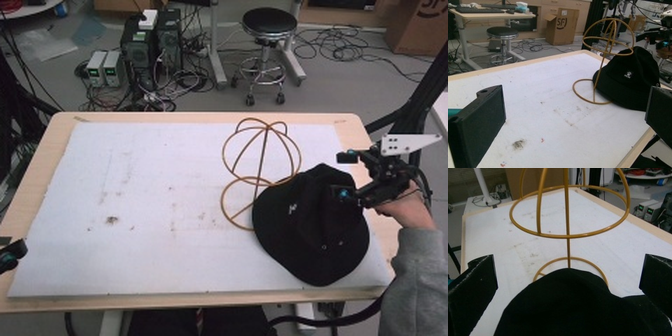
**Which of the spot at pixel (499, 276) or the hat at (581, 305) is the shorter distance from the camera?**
hat at (581, 305)

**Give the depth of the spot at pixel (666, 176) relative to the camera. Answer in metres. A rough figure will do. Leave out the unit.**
2.4

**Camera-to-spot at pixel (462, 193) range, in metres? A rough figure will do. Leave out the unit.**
2.4

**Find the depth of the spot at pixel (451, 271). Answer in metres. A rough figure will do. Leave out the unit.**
1.3

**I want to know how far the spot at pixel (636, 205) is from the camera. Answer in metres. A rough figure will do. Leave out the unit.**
2.0

